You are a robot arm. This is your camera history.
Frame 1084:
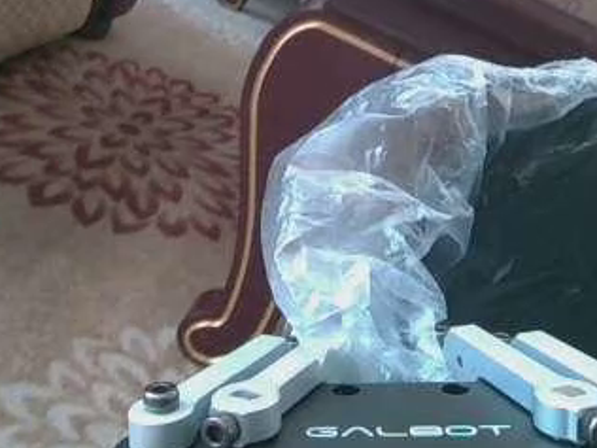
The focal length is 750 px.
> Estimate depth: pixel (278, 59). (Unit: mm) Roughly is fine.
675 millimetres
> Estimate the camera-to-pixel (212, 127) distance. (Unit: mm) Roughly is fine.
1341 millimetres
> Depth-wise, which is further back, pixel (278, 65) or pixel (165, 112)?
Pixel (165, 112)
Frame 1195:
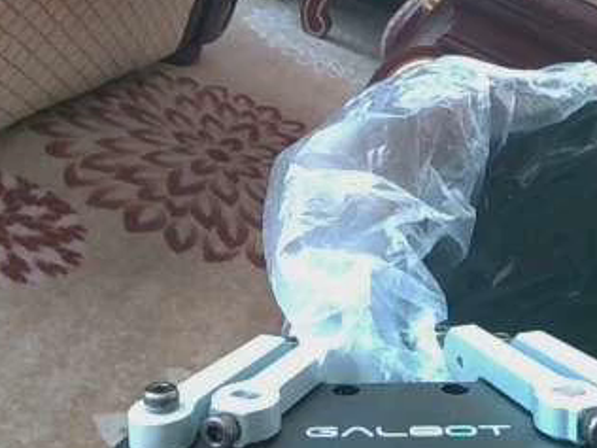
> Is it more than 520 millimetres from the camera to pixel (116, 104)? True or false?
True
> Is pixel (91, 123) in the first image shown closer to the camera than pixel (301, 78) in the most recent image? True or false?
True
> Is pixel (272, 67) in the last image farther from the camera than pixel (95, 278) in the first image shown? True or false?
True
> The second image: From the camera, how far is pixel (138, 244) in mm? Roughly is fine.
954 millimetres
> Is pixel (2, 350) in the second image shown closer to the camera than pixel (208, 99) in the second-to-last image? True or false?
True
